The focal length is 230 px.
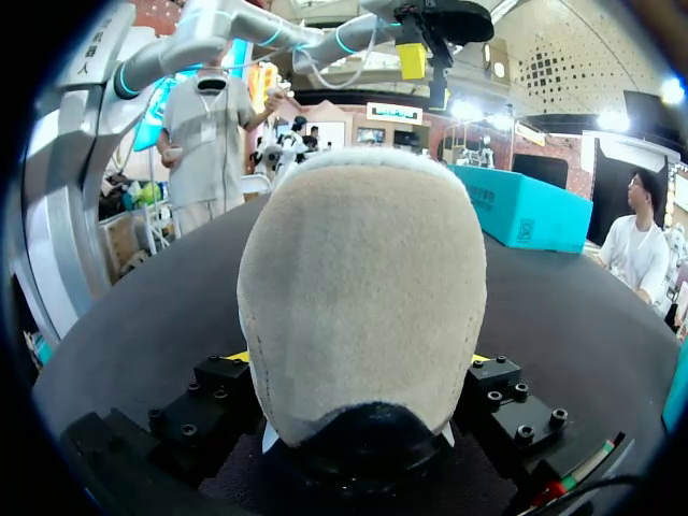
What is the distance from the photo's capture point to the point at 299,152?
262.2cm

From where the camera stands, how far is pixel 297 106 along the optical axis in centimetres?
506.8

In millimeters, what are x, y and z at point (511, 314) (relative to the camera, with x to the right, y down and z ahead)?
(151, 50, 184)

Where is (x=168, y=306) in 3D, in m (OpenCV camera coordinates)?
(-0.195, 0.044, 0.168)

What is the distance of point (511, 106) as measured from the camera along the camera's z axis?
159.84 inches

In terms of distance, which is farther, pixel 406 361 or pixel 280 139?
pixel 280 139

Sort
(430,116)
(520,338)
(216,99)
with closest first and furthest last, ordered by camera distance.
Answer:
(520,338) → (216,99) → (430,116)

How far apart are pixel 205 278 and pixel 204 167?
0.897 m

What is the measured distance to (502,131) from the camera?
4499mm

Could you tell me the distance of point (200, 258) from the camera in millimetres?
273

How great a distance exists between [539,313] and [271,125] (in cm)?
537.2

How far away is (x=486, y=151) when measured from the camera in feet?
11.168

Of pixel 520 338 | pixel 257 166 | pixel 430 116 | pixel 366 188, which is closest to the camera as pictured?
pixel 366 188

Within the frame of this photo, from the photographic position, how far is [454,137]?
16.584ft

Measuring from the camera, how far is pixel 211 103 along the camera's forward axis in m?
0.678

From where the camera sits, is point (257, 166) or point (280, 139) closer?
point (280, 139)

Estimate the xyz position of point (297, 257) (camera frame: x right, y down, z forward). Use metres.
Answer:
(-0.015, -0.002, 0.053)

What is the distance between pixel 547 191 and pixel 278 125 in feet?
19.089

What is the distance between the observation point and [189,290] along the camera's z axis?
7.82 inches

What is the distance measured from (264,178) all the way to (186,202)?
41.77 inches

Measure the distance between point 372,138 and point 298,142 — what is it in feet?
11.630

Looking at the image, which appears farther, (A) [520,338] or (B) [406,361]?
(A) [520,338]

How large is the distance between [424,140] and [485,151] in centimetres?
235.7
